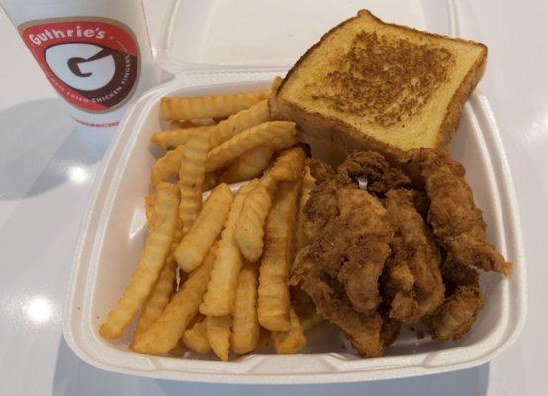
(1) how wide the crinkle-cut french fry at pixel (145, 262) is? No need to be exact. Write numbers in words.
Solution: One centimetre
(2) Looking at this picture, how long is the texas toast slice? No need to be exact. Write numbers in words.
Solution: Eleven centimetres
(3) which of the crinkle-cut french fry at pixel (145, 262) and the texas toast slice does the camera see from farther away
Solution: The texas toast slice
(4) How long is the crinkle-cut french fry at pixel (145, 262) please? No need to be exact. Write numbers in words.
Solution: Seven centimetres
